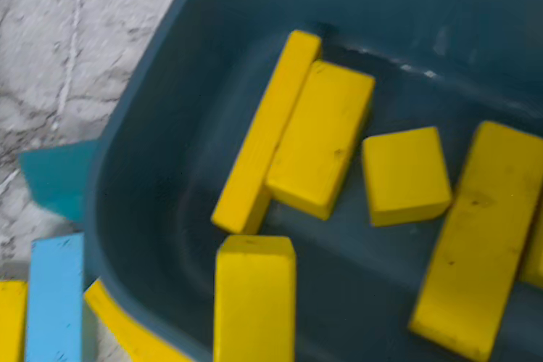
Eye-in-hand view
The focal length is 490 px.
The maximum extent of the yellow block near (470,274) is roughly 9cm.
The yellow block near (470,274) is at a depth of 20cm.
